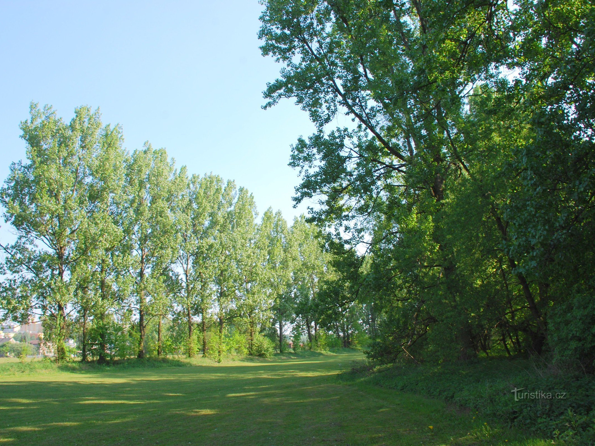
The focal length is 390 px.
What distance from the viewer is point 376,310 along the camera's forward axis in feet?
51.1

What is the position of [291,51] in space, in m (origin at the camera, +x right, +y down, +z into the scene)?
(-0.22, -6.48, 14.69)

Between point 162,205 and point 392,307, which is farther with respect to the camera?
point 162,205

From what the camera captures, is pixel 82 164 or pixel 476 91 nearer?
pixel 476 91

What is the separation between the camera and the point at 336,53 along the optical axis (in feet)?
47.1

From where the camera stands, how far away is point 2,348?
23632 millimetres

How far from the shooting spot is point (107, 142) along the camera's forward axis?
106 ft

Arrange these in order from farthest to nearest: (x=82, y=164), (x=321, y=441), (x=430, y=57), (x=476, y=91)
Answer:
1. (x=82, y=164)
2. (x=476, y=91)
3. (x=430, y=57)
4. (x=321, y=441)

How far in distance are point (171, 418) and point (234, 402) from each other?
2796 millimetres

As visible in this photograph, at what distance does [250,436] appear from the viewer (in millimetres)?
7421

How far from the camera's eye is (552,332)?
835 centimetres

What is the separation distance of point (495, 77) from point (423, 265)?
20.7ft

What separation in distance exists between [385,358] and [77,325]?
23.5 metres

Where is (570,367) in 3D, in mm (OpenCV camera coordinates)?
(5165, 2748, 7407)

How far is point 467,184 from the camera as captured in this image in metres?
11.1

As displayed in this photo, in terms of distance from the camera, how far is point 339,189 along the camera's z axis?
14641 millimetres

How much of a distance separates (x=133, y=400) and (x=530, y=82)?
14.6 meters

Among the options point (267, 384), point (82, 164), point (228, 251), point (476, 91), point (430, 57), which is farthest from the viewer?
point (228, 251)

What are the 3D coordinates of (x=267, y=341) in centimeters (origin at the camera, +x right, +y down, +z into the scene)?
(-335, 1335, 4367)

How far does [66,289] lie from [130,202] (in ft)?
29.6

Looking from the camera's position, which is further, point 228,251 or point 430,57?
point 228,251

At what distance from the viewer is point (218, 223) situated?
40555mm

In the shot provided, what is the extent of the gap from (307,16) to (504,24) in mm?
7360
